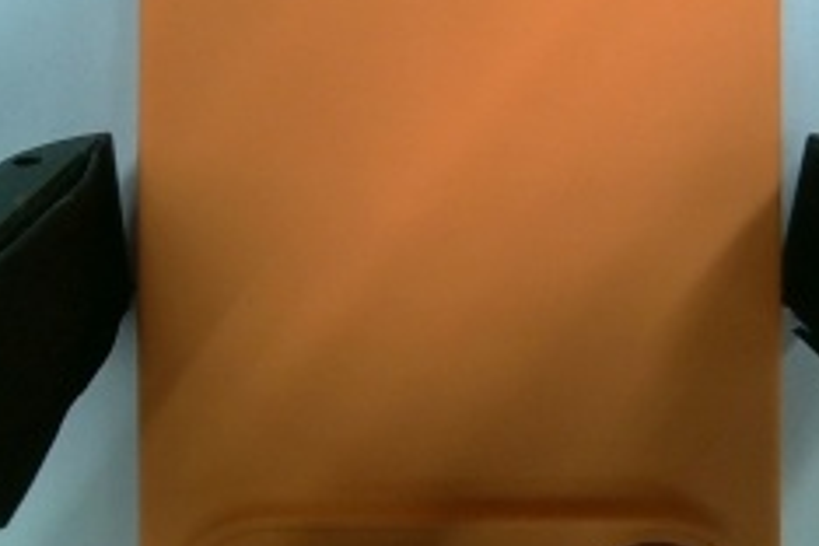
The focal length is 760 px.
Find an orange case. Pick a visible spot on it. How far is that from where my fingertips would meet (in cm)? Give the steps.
Where the fingertips would meet: at (473, 185), depth ~ 11.2 cm
Orange case: at (460, 145), depth ~ 8.1 cm
Ahead = object depth - fingertip depth = 8.1 - 11.2 = -3.1 cm
Right of the fingertips ~ -0.4 cm
Down from the fingertips ~ -0.5 cm
Straight-line distance = sqrt(ahead**2 + right**2 + down**2) = sqrt((-3.1)**2 + (-0.4)**2 + (-0.5)**2) = 3.2 cm
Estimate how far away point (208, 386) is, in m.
0.08
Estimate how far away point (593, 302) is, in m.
0.08
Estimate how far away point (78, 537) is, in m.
0.10
